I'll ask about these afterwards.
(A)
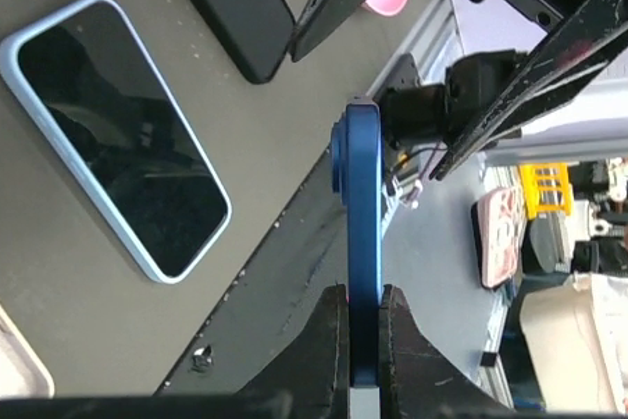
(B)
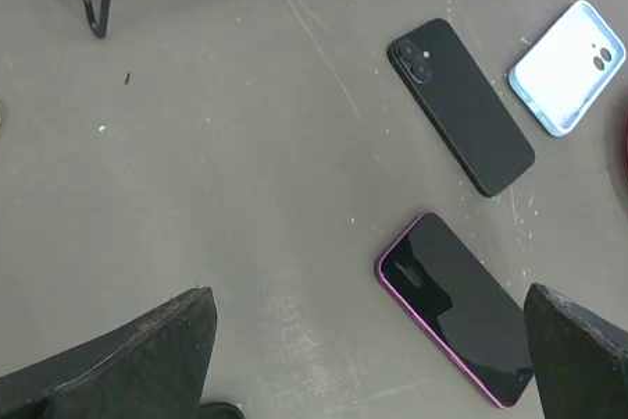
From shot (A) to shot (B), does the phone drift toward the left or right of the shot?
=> right
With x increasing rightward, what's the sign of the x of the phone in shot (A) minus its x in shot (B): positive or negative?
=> negative
